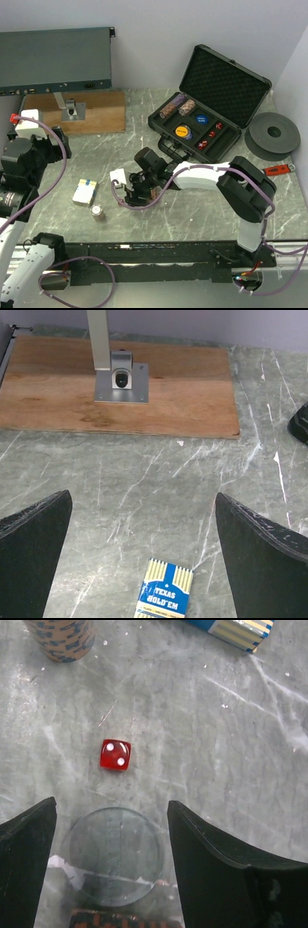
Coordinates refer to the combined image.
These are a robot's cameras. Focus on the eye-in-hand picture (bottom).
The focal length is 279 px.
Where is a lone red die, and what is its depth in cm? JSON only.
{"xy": [115, 755], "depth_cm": 16.7}
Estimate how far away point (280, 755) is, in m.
0.190
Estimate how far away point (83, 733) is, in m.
0.183
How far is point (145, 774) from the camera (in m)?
0.185
